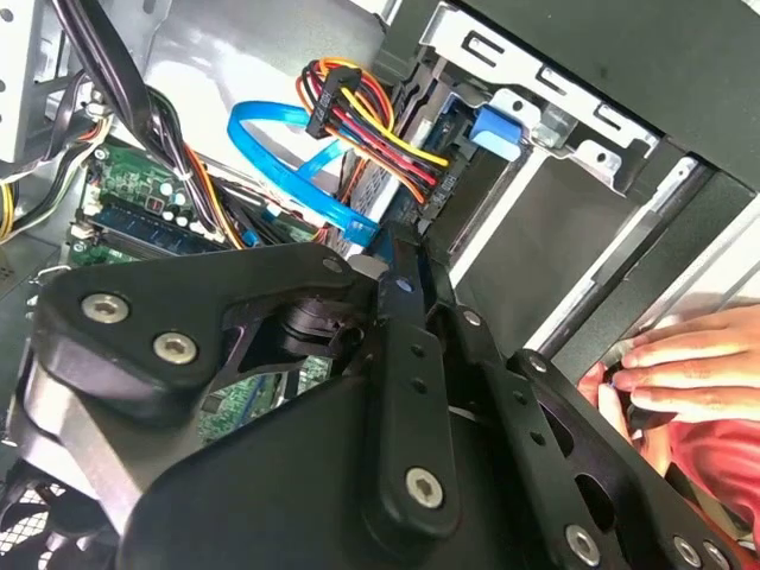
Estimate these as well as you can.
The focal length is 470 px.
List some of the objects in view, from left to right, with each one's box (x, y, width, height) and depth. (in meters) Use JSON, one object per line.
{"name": "black computer fan", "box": [0, 462, 116, 108], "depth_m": 0.308}
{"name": "black cable bundle", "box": [14, 144, 73, 84], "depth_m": 0.298}
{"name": "black cable bundle", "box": [42, 70, 44, 92], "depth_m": 0.213}
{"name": "black cable bundle", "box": [52, 0, 168, 232], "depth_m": 0.167}
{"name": "green circuit board", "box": [64, 144, 265, 299], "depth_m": 0.298}
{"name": "black cable bundle", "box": [214, 180, 79, 65], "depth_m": 0.266}
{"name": "multicolored power cable", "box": [296, 58, 153, 146], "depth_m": 0.156}

